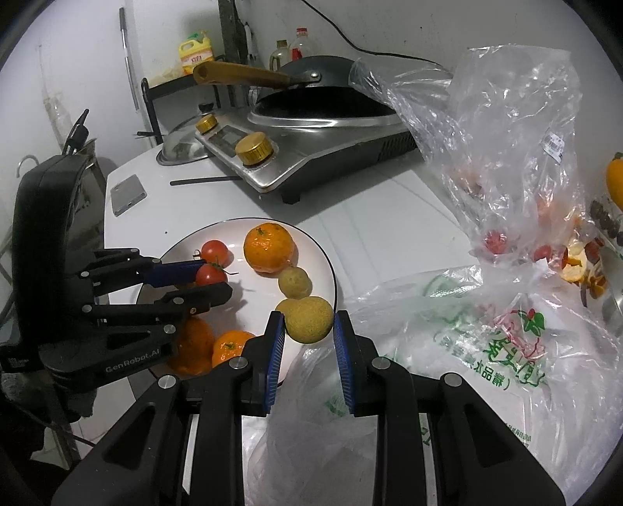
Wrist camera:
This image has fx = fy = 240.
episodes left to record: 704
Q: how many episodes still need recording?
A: there are 704 episodes left to record.
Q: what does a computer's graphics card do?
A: it handles the work of drawing images and video for the screen.
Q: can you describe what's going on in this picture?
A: black robot grippers are reaching in over a white table, where a plate holds oranges, small tomatoes and some yellow-brown round fruit. clear plastic bags sit on the right, one with green and red printing. behind the plate there's a silver stove with gold knobs and a pan on top.
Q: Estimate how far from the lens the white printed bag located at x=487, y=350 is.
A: roughly 0.150m
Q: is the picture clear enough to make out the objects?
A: yeah, it's evenly lit and most things look reasonably sharp.
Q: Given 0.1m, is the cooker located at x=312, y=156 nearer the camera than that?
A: no
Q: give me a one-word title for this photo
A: fruit
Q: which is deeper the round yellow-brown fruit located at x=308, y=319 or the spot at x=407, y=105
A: the spot at x=407, y=105
